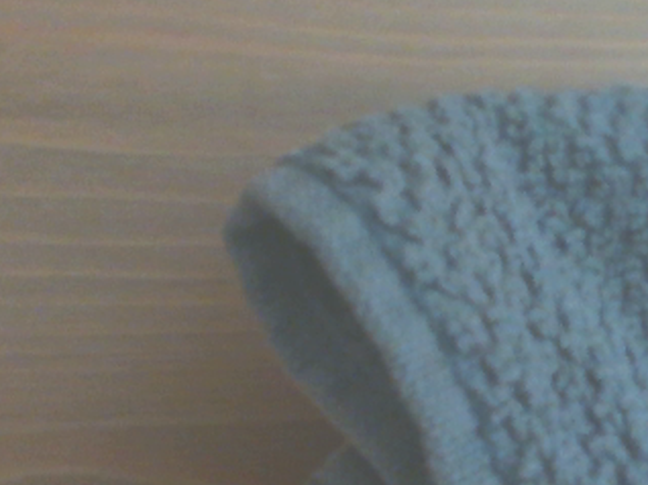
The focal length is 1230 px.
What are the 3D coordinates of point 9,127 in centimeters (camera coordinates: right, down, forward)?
(-4.6, -1.7, 18.3)

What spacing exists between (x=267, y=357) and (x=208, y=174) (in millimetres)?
30

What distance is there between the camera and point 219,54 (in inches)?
7.49

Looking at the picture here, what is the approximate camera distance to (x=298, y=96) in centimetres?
19.3

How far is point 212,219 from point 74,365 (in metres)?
0.030

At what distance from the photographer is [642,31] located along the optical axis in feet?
0.679

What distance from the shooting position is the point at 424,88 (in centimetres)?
19.8

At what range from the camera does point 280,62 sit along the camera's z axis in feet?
0.631

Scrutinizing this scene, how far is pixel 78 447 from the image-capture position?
0.181 metres

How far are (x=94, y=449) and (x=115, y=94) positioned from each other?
0.053 m

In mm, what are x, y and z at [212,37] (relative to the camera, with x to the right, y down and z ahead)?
(-17, -31, 190)

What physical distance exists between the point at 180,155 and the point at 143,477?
0.160 feet

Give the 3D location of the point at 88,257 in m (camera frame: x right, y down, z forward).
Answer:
(-0.035, 0.002, 0.184)

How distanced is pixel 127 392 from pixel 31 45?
5.3 centimetres

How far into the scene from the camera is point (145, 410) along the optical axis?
184 mm

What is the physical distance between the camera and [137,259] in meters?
0.186

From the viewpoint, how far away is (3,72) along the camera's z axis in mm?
183
